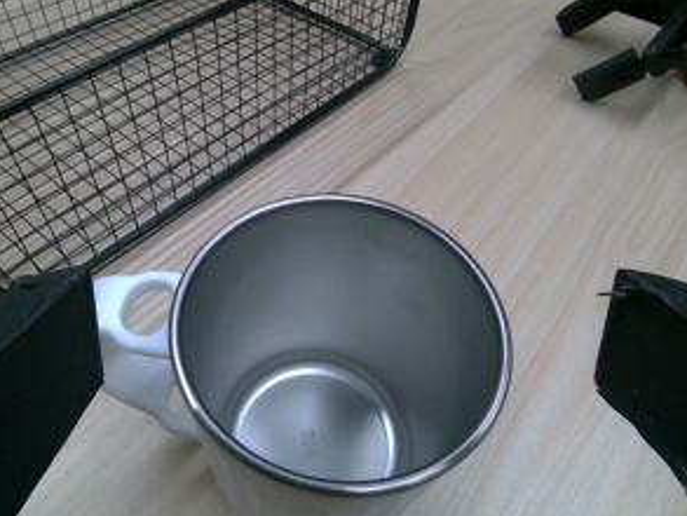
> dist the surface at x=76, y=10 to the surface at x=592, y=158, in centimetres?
41.5 centimetres.
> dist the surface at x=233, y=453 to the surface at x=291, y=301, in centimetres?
8.7 centimetres.
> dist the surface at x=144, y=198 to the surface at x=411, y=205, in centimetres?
15.5 centimetres.
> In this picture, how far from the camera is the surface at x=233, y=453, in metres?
0.100 metres.
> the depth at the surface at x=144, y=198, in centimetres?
28.2 centimetres.
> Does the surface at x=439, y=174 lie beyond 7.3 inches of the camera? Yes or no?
Yes.
